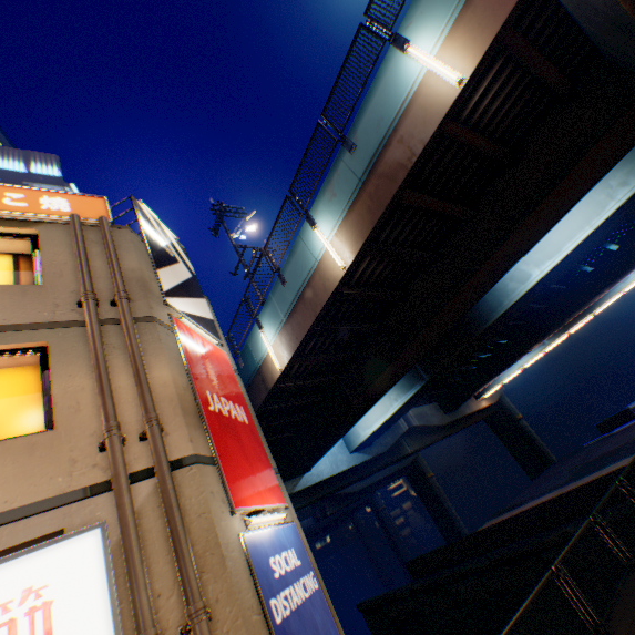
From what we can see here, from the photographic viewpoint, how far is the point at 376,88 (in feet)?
28.7

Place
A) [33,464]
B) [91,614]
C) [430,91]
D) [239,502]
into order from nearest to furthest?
[91,614]
[33,464]
[239,502]
[430,91]

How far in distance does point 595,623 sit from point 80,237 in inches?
501

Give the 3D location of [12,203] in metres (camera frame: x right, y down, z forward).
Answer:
(-6.40, -2.40, 7.52)

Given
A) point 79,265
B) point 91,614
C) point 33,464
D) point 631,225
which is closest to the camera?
point 91,614

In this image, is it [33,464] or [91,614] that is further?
[33,464]

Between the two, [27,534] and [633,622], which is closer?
[27,534]

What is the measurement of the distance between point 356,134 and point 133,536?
9647 mm

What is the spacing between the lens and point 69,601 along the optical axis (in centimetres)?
399

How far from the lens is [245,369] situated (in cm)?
1552

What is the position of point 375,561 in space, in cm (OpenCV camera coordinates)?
(1201, 5039, 7424)

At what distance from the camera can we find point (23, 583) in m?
3.94

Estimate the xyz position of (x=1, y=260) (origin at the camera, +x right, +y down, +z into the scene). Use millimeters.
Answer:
(-6431, -1158, 7327)

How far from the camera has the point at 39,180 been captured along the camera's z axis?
4901 cm

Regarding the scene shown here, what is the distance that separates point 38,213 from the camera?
7.64m

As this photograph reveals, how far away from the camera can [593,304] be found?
85.9 ft

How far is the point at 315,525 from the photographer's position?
192ft

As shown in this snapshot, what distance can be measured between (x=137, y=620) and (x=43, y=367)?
172 inches

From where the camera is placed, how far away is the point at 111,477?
513cm

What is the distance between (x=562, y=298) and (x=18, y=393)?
1076 inches

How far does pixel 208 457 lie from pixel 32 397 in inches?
118

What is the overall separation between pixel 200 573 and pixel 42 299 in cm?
532

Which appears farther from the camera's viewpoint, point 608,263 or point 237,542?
point 608,263
